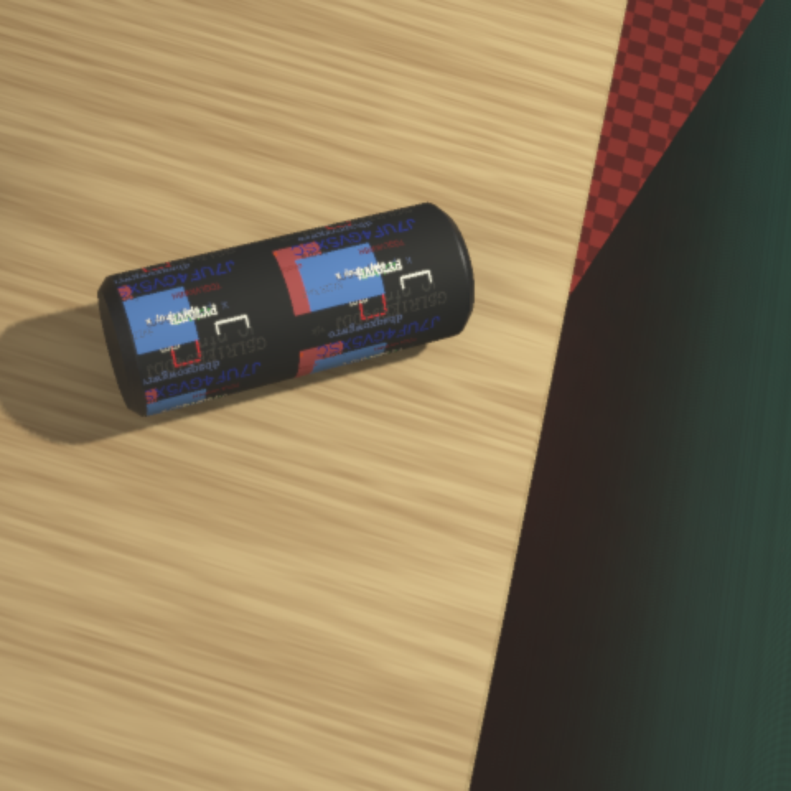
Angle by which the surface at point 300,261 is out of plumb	82 degrees
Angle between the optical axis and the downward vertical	27 degrees
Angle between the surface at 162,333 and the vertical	67 degrees
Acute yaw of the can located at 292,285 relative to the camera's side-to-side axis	21 degrees
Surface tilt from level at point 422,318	64 degrees
